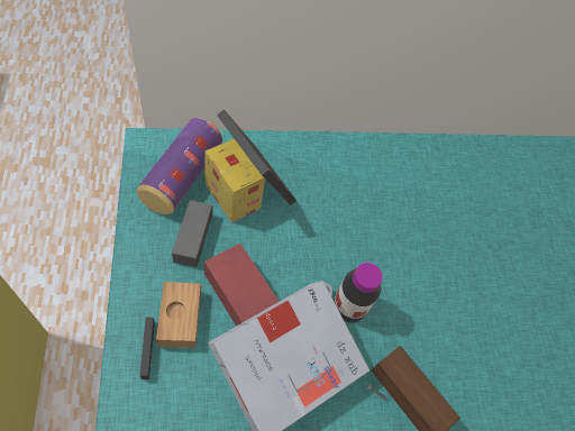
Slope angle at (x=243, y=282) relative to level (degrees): 0 degrees
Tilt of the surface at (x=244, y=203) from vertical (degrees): 0 degrees
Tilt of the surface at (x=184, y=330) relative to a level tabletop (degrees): 0 degrees
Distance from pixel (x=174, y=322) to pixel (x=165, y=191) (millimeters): 159 millimeters
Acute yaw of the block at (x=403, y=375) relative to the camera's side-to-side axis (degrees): 53 degrees
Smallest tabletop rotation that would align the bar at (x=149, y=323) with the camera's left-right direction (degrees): 88 degrees
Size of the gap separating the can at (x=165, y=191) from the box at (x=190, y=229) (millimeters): 9 millimeters
